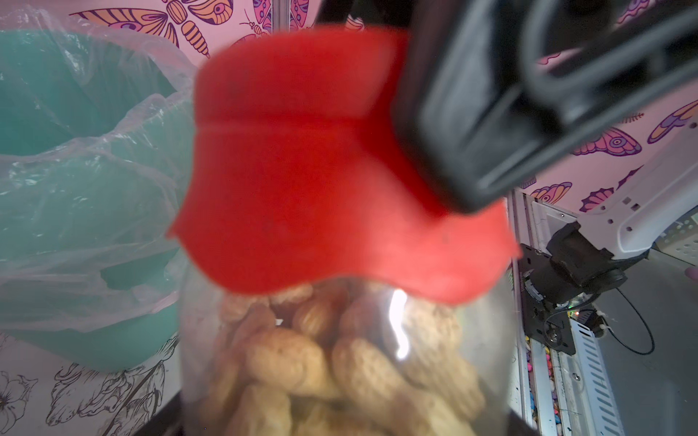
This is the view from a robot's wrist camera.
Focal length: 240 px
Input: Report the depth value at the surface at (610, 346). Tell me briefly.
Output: I'd estimate 405mm.
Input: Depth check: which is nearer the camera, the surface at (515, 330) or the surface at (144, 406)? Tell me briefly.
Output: The surface at (144, 406) is in front.
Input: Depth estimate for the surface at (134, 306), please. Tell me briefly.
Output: About 196mm.
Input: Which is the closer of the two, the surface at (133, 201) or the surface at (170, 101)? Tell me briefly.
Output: The nearer one is the surface at (133, 201).
